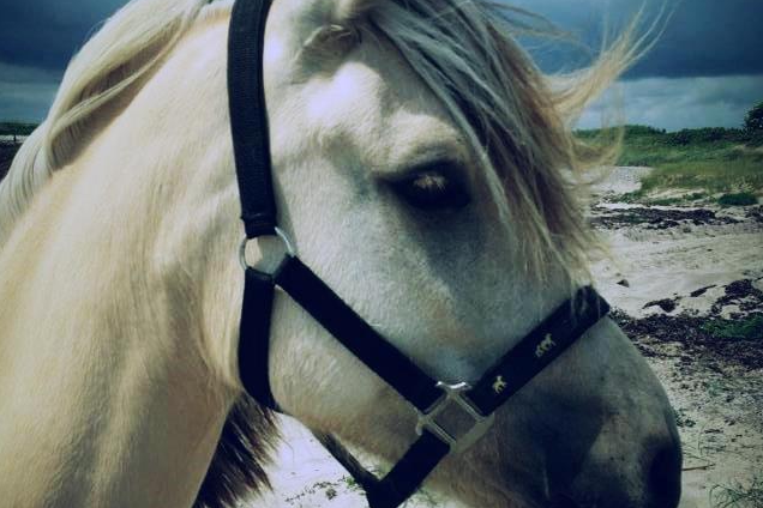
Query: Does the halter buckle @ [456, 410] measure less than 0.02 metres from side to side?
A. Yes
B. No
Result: B
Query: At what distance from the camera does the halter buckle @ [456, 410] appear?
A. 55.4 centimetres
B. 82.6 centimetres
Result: A
